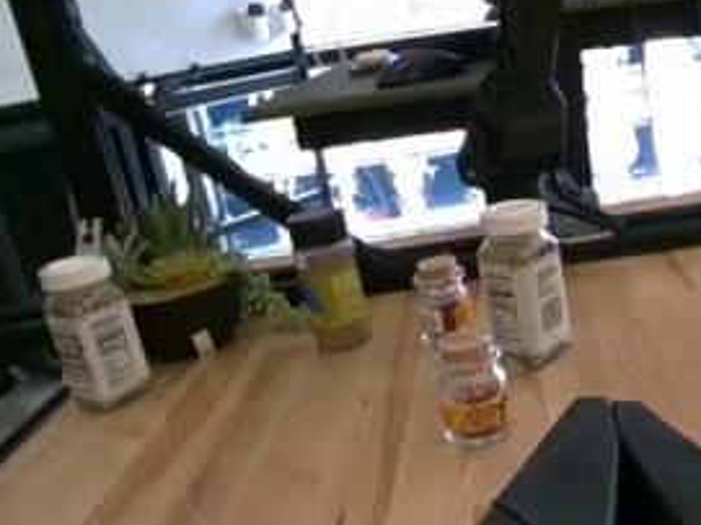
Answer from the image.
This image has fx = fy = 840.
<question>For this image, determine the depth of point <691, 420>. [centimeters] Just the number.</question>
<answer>44.5</answer>
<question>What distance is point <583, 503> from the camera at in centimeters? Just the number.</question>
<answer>7.2</answer>
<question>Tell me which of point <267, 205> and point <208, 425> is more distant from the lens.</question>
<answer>point <267, 205></answer>
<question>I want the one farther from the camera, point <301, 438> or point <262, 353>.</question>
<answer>point <262, 353></answer>
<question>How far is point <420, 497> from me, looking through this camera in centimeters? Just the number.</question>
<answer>44.2</answer>
